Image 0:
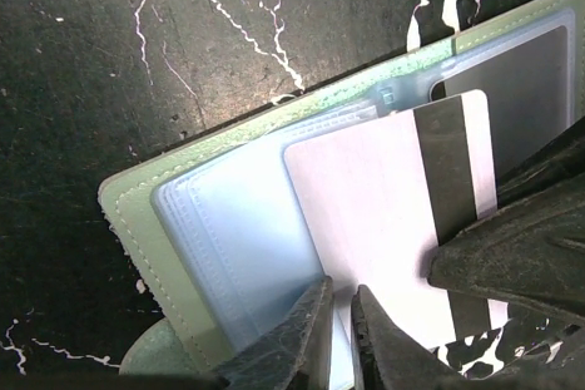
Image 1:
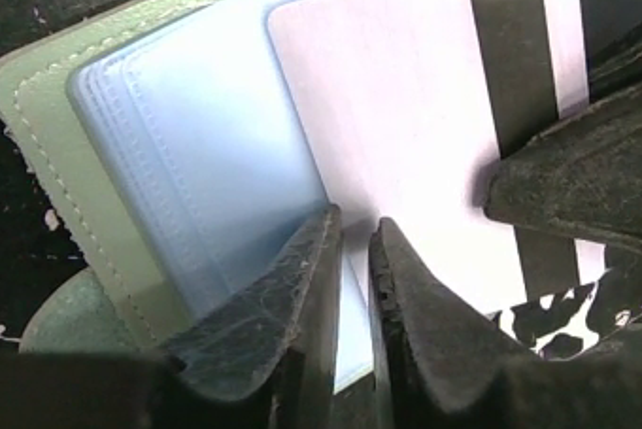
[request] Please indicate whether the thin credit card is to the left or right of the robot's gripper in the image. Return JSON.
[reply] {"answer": "right"}
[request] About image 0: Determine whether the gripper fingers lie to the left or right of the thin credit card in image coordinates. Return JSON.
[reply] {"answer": "left"}
